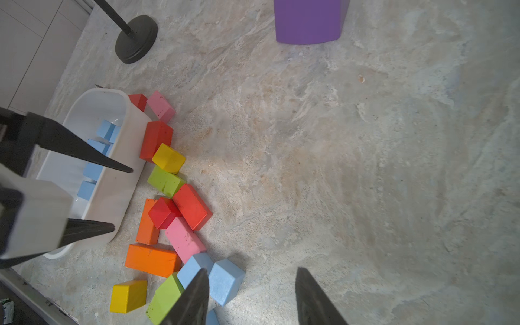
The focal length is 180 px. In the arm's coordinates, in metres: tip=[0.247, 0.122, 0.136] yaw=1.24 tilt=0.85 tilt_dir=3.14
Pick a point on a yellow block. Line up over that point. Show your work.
Yellow block: pixel (129, 292)
Spot straight below the gripper: (291, 256)
Error right in the image ≈ -0.209 m
Error up in the image ≈ -0.046 m
Image right, in the arm's axes = (cos(yaw), sin(yaw)) = (cos(1.24), sin(1.24)) = (0.325, 0.946)
Image up, in the arm's axes = (-sin(yaw), cos(yaw)) = (-0.946, 0.325)
Move = error right × image right + error up × image up = -0.209 × (0.325, 0.946) + (-0.046) × (-0.946, 0.325) = (-0.024, -0.213) m
Goal = tip + move = (0.247, 0.122) + (-0.024, -0.213) = (0.223, -0.091) m
Distance to move = √((-0.024)² + (-0.213)²) = 0.214 m
Lined up already (within 0.02 m)? 0.214 ≥ 0.02, so no
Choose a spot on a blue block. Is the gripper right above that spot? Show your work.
Blue block: pixel (226, 275)
Spot straight below the gripper: (291, 256)
Error right in the image ≈ -0.068 m
Error up in the image ≈ -0.018 m
Image right, in the arm's axes = (cos(yaw), sin(yaw)) = (cos(1.24), sin(1.24)) = (0.325, 0.946)
Image up, in the arm's axes = (-sin(yaw), cos(yaw)) = (-0.946, 0.325)
Move = error right × image right + error up × image up = -0.068 × (0.325, 0.946) + (-0.018) × (-0.946, 0.325) = (-0.005, -0.070) m
Goal = tip + move = (0.247, 0.122) + (-0.005, -0.070) = (0.242, 0.052) m
Distance to move = √((-0.005)² + (-0.070)²) = 0.070 m
Lined up (within 0.02 m)? 0.070 ≥ 0.02, so no
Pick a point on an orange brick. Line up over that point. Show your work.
Orange brick: pixel (150, 260)
Spot straight below the gripper: (291, 256)
Error right in the image ≈ -0.193 m
Error up in the image ≈ -0.009 m
Image right, in the arm's axes = (cos(yaw), sin(yaw)) = (cos(1.24), sin(1.24)) = (0.325, 0.946)
Image up, in the arm's axes = (-sin(yaw), cos(yaw)) = (-0.946, 0.325)
Move = error right × image right + error up × image up = -0.193 × (0.325, 0.946) + (-0.009) × (-0.946, 0.325) = (-0.054, -0.186) m
Goal = tip + move = (0.247, 0.122) + (-0.054, -0.186) = (0.193, -0.064) m
Distance to move = √((-0.054)² + (-0.186)²) = 0.194 m
Lined up already (within 0.02 m)? 0.194 ≥ 0.02, so no
